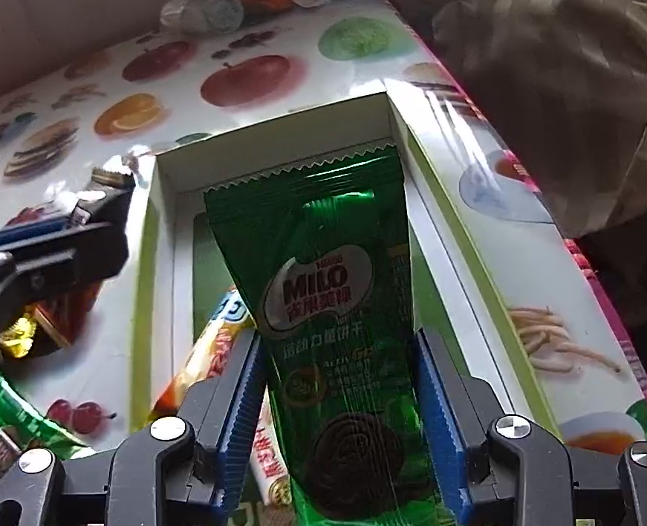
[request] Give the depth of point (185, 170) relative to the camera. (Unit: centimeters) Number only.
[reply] 26.8
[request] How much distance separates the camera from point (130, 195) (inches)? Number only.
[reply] 5.7
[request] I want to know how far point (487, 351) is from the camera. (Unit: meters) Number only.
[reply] 0.181
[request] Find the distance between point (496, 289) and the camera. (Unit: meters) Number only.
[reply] 0.161
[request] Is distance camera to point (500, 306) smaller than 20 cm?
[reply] yep
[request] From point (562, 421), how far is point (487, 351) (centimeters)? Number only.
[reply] 4.5
